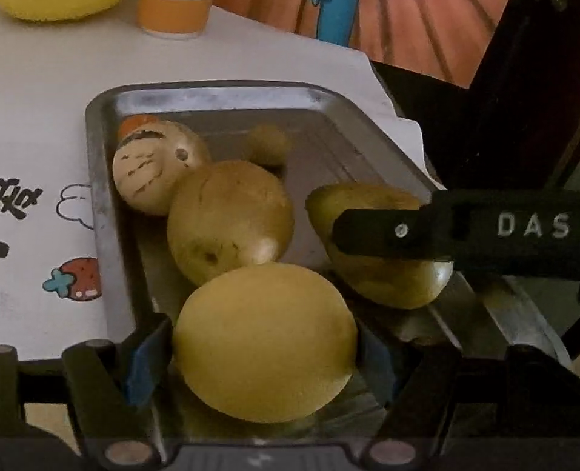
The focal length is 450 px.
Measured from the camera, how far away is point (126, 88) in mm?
296

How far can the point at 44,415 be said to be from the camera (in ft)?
0.437

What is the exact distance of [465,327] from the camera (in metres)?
0.217

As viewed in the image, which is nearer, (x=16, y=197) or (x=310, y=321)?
(x=310, y=321)

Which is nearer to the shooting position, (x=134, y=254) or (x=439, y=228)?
(x=439, y=228)

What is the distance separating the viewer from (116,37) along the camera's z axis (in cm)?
39.4

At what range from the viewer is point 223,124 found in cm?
31.1

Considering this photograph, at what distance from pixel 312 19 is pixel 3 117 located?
25.52 inches

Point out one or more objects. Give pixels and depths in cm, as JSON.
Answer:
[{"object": "small greenish fruit", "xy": [266, 145], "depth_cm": 27.0}, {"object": "pale marked fruit", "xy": [157, 171], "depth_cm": 20.1}, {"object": "metal tray", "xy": [208, 93], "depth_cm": 32.1}, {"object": "smooth yellow round fruit", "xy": [263, 342], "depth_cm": 12.2}, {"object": "brown pear", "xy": [230, 219], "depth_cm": 17.3}]

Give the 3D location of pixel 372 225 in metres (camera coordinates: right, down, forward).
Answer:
(0.030, -0.003, 0.160)

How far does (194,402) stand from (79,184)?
141 millimetres

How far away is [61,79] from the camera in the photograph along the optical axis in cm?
31.0

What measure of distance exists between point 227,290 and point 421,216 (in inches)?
2.65

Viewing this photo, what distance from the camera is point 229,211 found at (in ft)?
0.574

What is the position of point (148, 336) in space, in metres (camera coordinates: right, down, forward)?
(-0.038, 0.028, 0.116)

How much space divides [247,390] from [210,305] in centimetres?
2.7

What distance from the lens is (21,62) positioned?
318mm

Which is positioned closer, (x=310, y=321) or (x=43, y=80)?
(x=310, y=321)
